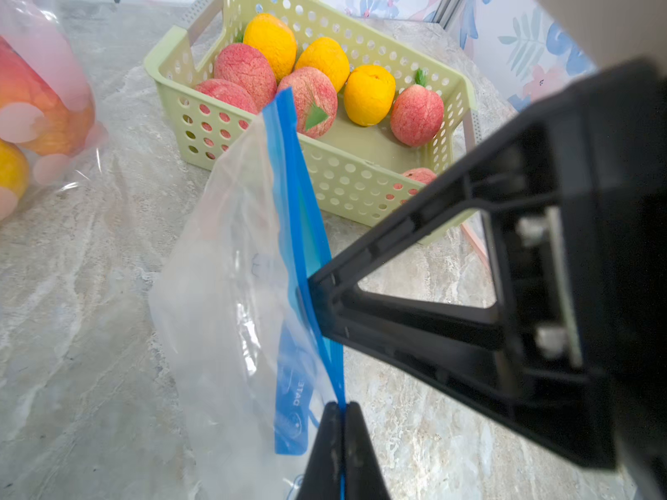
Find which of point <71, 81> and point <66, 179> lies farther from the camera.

point <66, 179>

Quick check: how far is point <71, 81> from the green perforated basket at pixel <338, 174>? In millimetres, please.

roughly 185 millimeters

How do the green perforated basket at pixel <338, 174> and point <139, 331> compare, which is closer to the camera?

point <139, 331>

